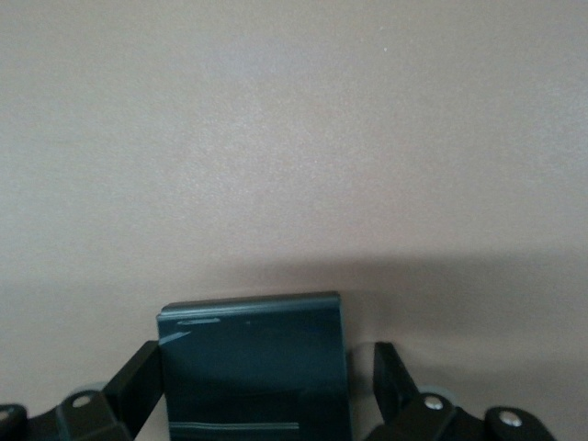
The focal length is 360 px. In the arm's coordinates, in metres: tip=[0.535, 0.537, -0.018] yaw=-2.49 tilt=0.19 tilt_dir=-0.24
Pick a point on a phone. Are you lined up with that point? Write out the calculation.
Phone: at (255, 366)
Where the gripper would land: (272, 351)
Gap right in the picture ≈ -0.001 m
Gap up in the picture ≈ 0.006 m (as if seen from straight overhead; perspective puts the point's pixel below the landing spot)
Picture right, in the arm's axes = (cos(yaw), sin(yaw)) = (cos(-2.49), sin(-2.49)) = (-0.795, -0.606)
Picture up, in the arm's axes = (-sin(yaw), cos(yaw)) = (0.606, -0.795)
Move = gap right × picture right + gap up × picture up = -0.001 × (-0.795, -0.606) + 0.006 × (0.606, -0.795) = (0.004, -0.004) m
Target = tip + move = (0.535, 0.537) + (0.004, -0.004) = (0.539, 0.533) m
Length of the move = √(0.004² + (-0.004)²) = 0.006 m
Lined up (within 0.02 m)? 0.006 < 0.02, so yes
